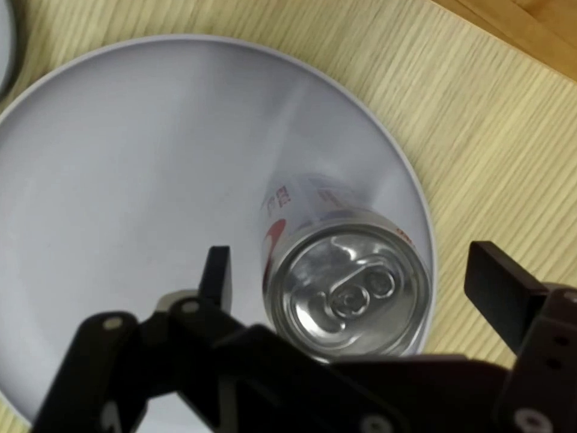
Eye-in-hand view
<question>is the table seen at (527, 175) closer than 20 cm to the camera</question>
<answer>No.</answer>
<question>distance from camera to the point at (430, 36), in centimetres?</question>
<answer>23.2 cm.</answer>
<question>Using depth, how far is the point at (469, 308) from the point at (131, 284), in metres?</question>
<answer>0.203 m.</answer>
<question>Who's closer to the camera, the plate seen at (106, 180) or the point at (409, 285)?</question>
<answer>The point at (409, 285).</answer>
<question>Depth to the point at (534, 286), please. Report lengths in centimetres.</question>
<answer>12.7 cm.</answer>
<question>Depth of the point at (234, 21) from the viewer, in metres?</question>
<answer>0.223 m.</answer>
